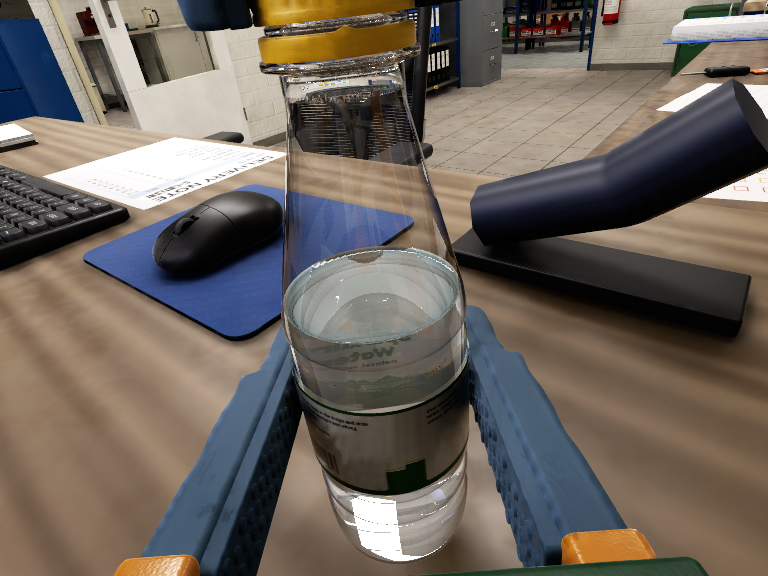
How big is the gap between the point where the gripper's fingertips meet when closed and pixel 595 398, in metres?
0.110

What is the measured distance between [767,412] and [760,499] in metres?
0.047

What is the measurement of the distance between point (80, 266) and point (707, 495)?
1.452 feet

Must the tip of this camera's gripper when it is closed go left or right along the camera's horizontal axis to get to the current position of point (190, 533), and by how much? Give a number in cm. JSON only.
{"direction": "left", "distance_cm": 3.3}

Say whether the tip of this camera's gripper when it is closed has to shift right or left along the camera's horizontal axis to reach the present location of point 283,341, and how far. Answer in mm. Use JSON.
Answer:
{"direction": "left", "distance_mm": 32}

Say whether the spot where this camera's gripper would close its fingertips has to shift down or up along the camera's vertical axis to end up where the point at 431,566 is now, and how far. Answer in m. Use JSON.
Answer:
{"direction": "down", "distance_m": 0.077}

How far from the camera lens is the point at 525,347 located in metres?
0.240

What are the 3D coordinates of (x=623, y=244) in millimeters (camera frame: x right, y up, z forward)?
(169, 31, 320)

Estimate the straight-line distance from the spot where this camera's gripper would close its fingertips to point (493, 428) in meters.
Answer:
0.072

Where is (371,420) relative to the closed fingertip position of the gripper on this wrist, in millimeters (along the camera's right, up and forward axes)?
(-3, -16, -54)

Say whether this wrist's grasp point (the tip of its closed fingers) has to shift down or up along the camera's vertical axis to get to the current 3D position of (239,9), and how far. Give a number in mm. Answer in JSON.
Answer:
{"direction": "up", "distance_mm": 65}

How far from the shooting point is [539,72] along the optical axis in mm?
5294

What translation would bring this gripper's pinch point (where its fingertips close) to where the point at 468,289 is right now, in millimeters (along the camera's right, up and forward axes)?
(55, 16, 125)

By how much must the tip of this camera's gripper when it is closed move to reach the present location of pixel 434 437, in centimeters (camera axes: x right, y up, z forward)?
(1.4, -2.3, -4.5)

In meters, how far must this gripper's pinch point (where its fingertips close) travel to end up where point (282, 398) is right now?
0.057

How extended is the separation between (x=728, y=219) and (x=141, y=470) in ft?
1.335

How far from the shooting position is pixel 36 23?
2171mm

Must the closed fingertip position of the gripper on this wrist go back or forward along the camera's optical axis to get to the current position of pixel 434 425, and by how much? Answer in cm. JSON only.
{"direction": "back", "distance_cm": 4.8}

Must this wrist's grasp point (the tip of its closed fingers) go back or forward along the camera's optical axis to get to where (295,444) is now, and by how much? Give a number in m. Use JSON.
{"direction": "forward", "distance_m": 0.035}

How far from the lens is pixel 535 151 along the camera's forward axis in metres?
2.857
